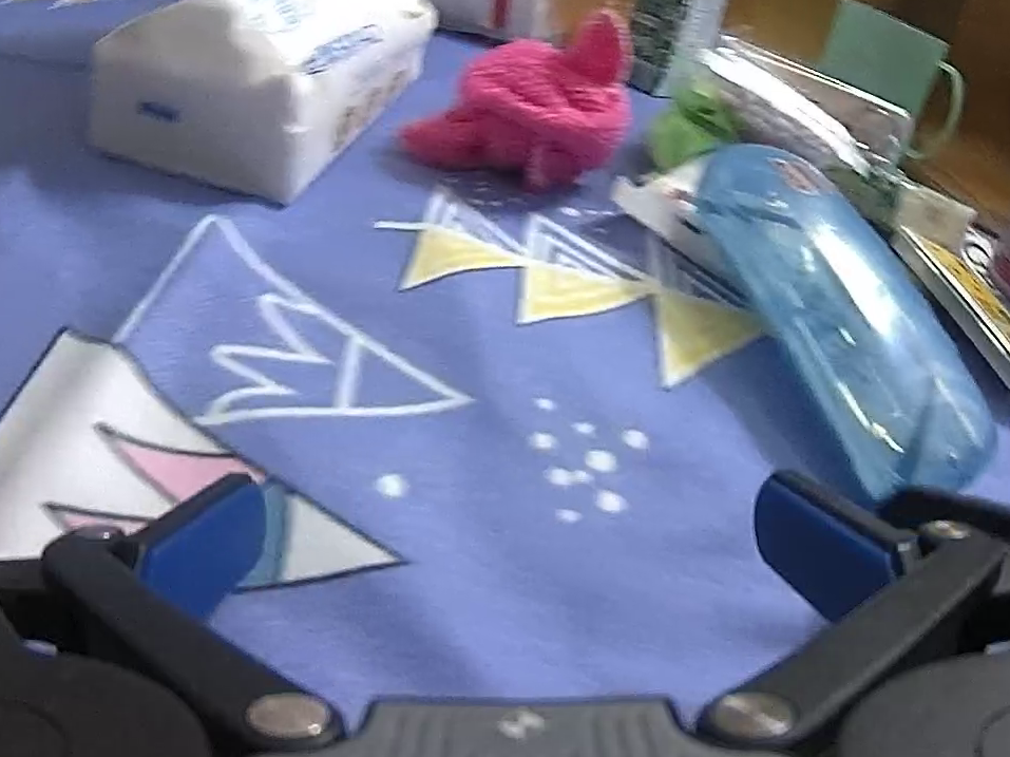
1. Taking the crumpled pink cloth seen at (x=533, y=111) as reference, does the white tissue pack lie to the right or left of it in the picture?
Left
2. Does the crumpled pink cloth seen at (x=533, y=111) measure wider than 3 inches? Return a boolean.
False
